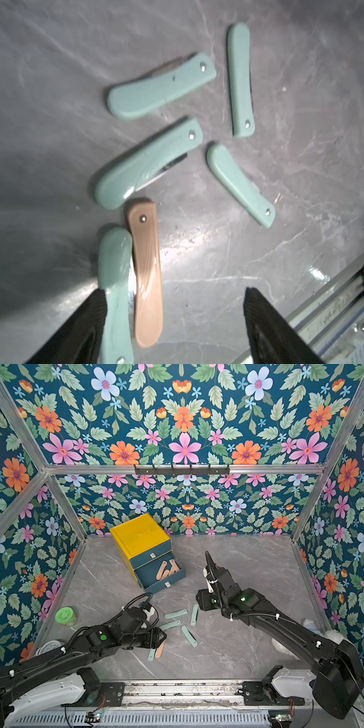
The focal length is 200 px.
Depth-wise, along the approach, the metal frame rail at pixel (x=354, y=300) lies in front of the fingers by 11.9 cm.
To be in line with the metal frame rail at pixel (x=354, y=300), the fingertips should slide 24.2 cm to the right.
